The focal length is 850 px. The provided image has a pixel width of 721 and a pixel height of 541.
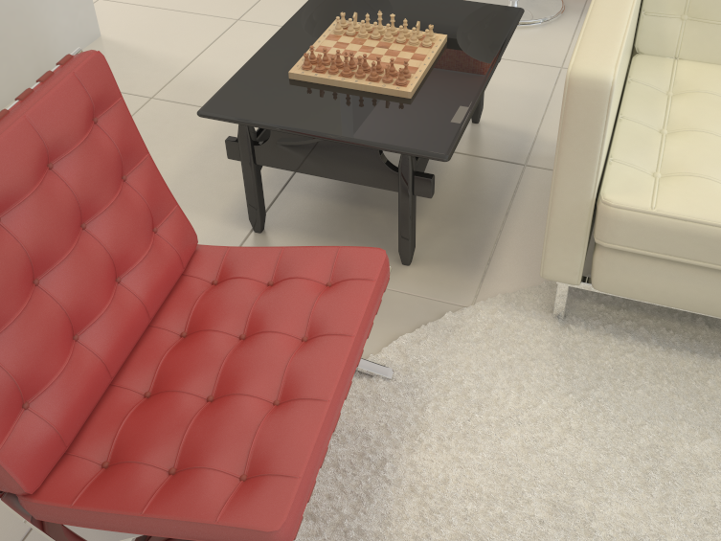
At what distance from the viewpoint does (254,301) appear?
1.78m

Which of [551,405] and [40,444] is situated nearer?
[40,444]

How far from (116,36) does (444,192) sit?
5.64 feet

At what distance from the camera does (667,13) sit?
2289mm

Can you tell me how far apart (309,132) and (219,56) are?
1.37m

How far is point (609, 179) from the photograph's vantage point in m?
1.93

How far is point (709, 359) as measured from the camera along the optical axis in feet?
6.83

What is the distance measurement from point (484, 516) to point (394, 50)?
1.33 metres

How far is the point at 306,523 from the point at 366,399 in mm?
334

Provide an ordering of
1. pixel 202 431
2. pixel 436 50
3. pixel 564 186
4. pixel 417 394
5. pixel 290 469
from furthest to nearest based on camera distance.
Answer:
pixel 436 50 > pixel 417 394 > pixel 564 186 > pixel 202 431 > pixel 290 469

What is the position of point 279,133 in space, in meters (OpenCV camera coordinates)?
(-0.22, -0.36, 2.24)

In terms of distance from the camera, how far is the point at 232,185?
2698 mm

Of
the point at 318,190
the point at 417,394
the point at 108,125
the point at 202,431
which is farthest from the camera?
the point at 318,190

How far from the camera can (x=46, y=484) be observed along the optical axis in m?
1.50

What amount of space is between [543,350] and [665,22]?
0.99 meters

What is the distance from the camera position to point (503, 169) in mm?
2717

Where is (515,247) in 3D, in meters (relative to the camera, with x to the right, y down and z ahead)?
(0.45, -0.07, 2.43)

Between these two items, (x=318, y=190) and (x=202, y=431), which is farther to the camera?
(x=318, y=190)

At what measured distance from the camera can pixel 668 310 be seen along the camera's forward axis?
7.26 ft

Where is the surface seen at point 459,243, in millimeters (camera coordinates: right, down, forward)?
(286, -78, 2451)

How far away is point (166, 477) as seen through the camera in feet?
4.89

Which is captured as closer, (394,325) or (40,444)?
(40,444)

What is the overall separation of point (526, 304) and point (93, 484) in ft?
3.91
